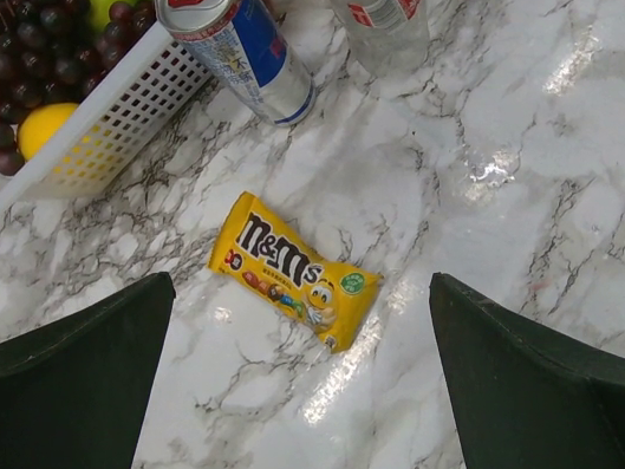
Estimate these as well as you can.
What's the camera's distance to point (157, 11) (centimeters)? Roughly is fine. Roughly 25 centimeters.
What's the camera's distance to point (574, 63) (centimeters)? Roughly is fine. Roughly 30 centimeters.
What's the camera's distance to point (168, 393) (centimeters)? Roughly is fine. Roughly 36 centimeters.
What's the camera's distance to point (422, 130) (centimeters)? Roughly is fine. Roughly 33 centimeters.
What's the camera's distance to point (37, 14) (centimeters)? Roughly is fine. Roughly 33 centimeters.
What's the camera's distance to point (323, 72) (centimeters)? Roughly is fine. Roughly 36 centimeters.
